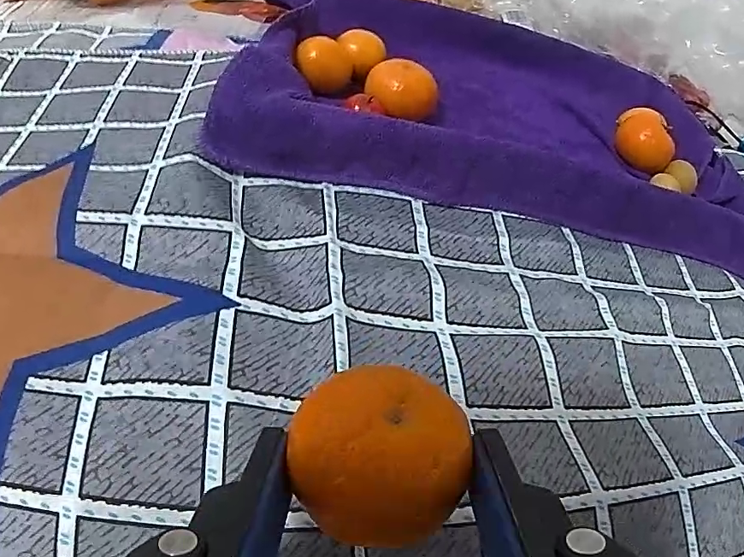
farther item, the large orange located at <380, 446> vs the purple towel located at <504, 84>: The purple towel.
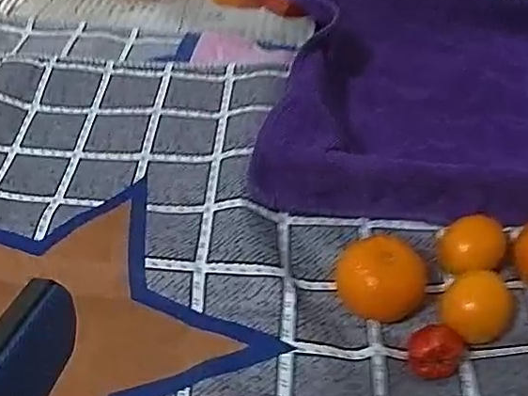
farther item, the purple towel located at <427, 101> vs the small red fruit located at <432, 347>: The purple towel.
